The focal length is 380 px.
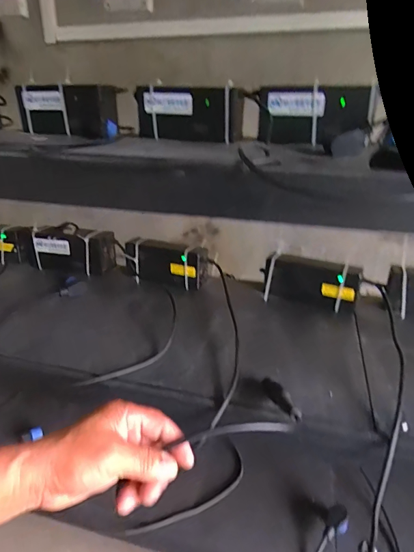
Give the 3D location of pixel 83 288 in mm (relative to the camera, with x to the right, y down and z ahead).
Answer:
(-243, 25, 746)

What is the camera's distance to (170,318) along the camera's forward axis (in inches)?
25.08

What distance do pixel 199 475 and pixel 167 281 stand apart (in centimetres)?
37.1

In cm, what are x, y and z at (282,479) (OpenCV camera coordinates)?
(14.2, 38.4, 71.8)

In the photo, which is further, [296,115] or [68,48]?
[68,48]

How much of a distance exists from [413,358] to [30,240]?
0.790 metres

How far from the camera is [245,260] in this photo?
1.539 m

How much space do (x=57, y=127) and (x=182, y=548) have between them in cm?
79.4

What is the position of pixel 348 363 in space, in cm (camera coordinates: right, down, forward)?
(21.1, 13.1, 56.9)

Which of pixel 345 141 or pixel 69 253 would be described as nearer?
pixel 345 141

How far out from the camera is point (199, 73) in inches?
50.96

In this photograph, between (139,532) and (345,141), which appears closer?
(345,141)

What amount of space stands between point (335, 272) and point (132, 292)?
396mm

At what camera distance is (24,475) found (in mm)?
295

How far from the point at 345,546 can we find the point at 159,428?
0.457 m

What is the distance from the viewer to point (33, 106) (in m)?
0.721

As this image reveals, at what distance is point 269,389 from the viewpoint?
1.582 feet

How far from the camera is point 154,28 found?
1174mm

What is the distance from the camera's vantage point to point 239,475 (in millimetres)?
705

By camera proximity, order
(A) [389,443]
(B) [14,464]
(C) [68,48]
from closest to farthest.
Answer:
1. (B) [14,464]
2. (A) [389,443]
3. (C) [68,48]

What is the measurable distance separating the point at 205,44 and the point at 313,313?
960 millimetres

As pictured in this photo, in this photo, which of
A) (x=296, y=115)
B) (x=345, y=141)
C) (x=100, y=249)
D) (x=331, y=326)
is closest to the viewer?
(x=345, y=141)

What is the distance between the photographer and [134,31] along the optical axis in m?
1.176
